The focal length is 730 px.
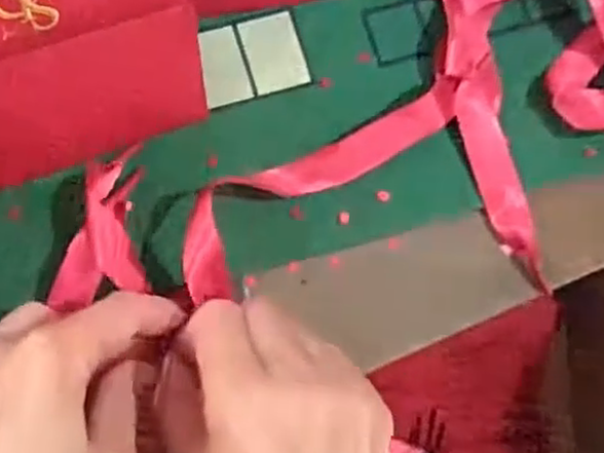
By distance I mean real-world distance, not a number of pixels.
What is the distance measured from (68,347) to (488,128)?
0.246 metres

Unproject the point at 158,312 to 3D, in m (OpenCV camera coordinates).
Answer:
(-0.058, 0.034, 0.294)

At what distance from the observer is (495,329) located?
82.9cm

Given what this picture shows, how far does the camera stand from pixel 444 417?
33.31 inches

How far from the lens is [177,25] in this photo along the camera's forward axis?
319mm

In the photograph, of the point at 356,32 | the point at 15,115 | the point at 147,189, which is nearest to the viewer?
the point at 15,115

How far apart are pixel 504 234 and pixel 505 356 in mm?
461

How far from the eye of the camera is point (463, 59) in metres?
0.389

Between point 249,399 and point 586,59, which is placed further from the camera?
point 586,59

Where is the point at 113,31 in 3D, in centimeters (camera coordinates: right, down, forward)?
(-8.2, -8.6, 30.8)

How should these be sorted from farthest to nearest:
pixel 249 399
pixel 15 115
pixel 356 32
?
pixel 356 32, pixel 15 115, pixel 249 399

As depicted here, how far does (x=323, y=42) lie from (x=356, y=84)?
0.092ft

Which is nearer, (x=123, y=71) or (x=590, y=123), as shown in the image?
(x=123, y=71)

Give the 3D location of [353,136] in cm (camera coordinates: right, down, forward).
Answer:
(2.5, -4.6, 38.1)

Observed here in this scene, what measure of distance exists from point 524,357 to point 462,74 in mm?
508

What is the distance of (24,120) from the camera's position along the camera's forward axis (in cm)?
31.6

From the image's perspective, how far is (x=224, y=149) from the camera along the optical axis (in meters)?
0.366

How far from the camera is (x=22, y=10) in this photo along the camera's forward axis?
11.17 inches

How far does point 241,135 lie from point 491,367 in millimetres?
548

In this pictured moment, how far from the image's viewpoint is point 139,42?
1.041ft

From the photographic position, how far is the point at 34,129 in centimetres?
32.1

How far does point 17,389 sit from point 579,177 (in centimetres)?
30.5

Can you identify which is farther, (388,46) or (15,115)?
(388,46)
